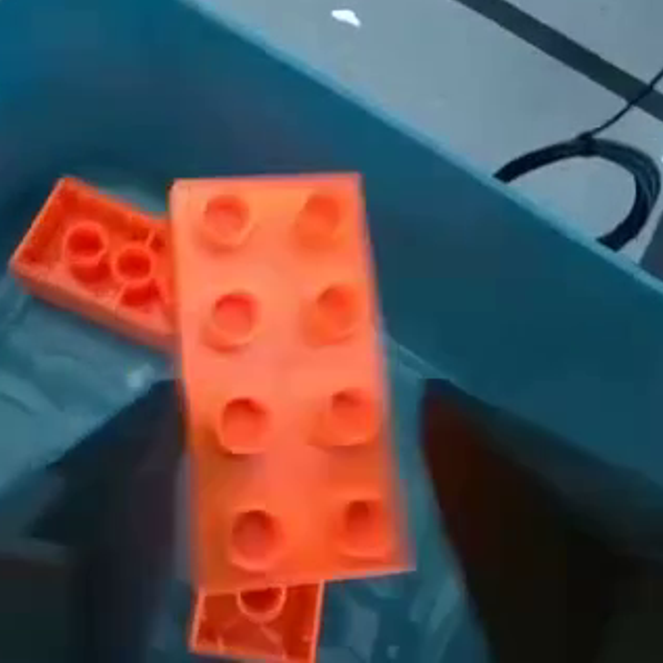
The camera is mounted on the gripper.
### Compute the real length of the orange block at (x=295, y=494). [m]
0.062

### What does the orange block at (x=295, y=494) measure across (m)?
0.031

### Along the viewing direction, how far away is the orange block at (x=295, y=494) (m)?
0.099

